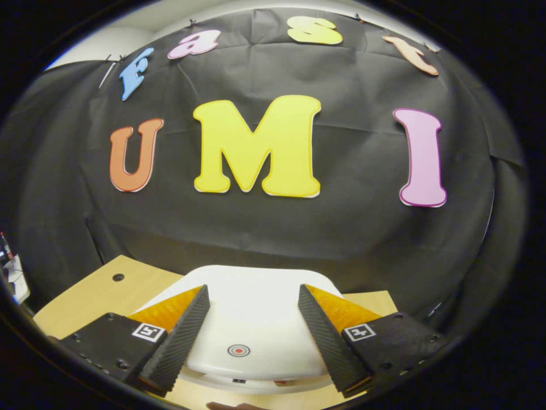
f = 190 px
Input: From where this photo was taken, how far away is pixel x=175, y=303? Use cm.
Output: 10.2 centimetres
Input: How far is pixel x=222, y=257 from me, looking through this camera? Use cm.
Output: 51.8 centimetres
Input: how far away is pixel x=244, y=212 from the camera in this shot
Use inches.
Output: 18.9 inches
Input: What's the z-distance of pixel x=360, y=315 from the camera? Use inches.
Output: 3.3 inches
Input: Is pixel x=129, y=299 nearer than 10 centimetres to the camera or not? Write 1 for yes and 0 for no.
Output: 0
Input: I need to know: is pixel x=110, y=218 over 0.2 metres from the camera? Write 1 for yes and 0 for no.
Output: 1
